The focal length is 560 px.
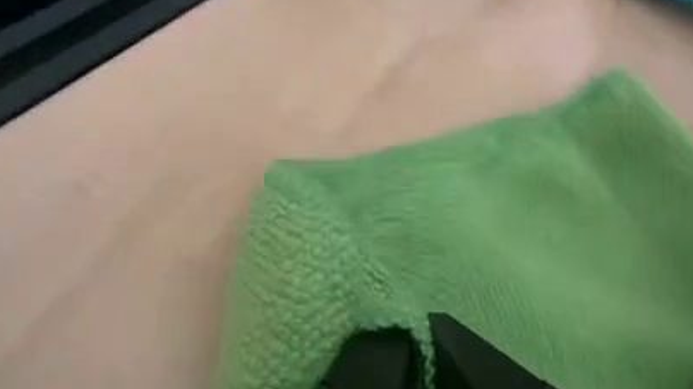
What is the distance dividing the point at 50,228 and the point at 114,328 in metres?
0.03

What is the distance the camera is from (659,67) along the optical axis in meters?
0.23

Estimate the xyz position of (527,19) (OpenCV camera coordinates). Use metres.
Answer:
(0.070, -0.067, 0.216)

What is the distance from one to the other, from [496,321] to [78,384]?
9.3 cm

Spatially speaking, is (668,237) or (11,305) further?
(668,237)

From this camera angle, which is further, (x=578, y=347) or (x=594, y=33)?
(x=594, y=33)

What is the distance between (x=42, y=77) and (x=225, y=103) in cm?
4.3

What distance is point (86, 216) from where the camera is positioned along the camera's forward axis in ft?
0.40

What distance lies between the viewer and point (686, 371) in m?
0.14

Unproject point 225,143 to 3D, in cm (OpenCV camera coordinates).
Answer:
(-3.0, -1.3, 14.3)

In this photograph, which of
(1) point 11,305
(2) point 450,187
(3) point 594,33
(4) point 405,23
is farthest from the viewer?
(3) point 594,33

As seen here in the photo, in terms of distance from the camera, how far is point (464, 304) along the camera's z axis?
134 mm

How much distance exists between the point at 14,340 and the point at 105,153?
46 mm

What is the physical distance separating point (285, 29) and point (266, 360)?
4.02 inches

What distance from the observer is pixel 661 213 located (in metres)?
0.16

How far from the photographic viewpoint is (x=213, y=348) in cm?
11.5

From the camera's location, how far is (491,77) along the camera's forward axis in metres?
0.19

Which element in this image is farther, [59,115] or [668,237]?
[668,237]

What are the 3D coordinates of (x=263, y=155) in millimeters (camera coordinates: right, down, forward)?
(-21, -10, 144)

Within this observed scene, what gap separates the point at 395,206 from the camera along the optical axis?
0.14 metres

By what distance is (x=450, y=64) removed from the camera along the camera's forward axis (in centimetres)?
18.7

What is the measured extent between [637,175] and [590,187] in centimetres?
1.7

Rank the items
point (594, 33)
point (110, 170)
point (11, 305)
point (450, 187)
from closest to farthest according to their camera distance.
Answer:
point (11, 305) < point (110, 170) < point (450, 187) < point (594, 33)
